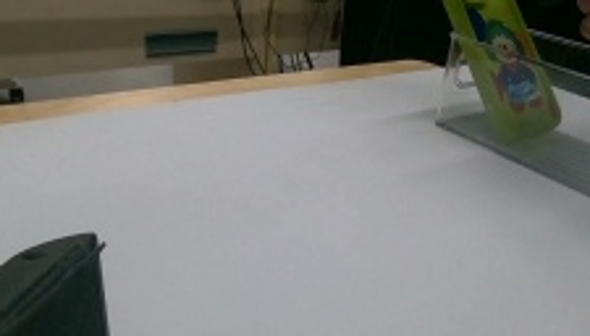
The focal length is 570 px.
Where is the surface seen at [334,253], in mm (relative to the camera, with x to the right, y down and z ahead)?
(20, 43, 283)

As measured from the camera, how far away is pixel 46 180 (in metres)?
0.327

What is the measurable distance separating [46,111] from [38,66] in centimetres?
105.1

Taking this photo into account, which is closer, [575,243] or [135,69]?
[575,243]

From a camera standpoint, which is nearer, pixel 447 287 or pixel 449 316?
pixel 449 316

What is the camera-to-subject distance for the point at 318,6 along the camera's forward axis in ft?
5.904

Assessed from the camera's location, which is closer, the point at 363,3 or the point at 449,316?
the point at 449,316

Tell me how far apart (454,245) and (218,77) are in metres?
1.477

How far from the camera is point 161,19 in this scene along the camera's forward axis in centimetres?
154.0

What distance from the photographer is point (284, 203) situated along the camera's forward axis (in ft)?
1.070

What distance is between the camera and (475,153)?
0.423 meters

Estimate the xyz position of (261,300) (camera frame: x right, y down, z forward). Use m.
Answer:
(-0.015, 0.058, 0.243)

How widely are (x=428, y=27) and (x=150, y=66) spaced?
2.418ft

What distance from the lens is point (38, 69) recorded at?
1.421 m

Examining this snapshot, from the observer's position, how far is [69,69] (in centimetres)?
146.4

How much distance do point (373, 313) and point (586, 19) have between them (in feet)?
0.920

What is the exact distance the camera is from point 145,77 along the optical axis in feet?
5.194
